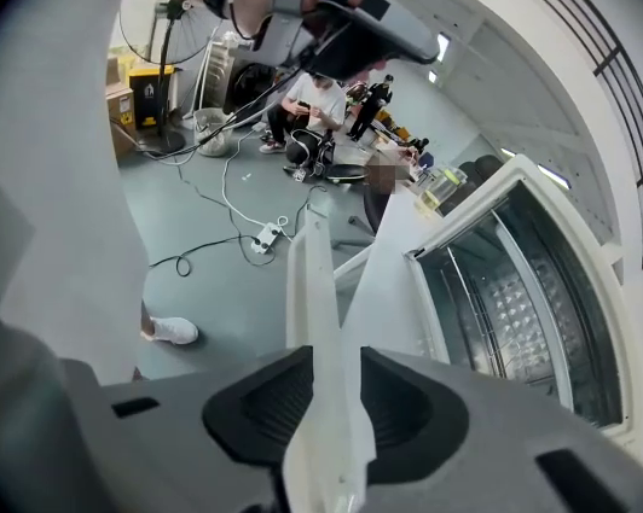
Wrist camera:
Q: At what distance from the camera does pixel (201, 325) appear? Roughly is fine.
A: Around 69 cm.
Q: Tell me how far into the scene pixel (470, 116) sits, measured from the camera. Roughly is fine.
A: Around 377 cm.
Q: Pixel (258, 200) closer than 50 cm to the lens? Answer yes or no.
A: No.
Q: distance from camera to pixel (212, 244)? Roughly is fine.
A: Around 90 cm.
